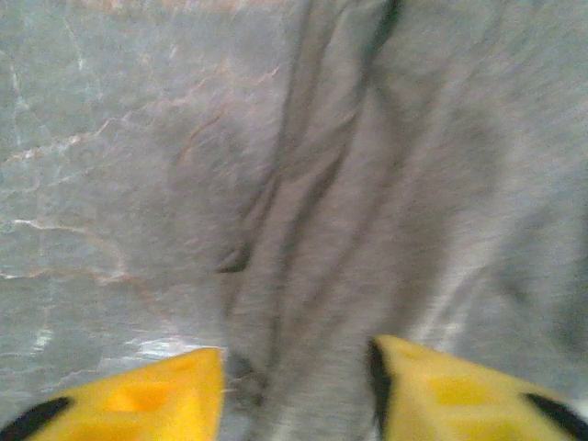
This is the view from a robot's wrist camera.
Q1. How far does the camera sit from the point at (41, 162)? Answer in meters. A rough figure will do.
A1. 0.13 meters

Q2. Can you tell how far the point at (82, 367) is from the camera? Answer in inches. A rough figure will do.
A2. 6 inches

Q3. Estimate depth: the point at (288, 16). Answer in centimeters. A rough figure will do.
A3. 14 centimeters

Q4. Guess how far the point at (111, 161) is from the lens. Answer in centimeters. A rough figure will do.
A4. 13 centimeters

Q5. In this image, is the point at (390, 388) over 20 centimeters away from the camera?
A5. no

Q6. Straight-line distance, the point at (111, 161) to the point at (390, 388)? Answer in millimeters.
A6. 120 millimeters

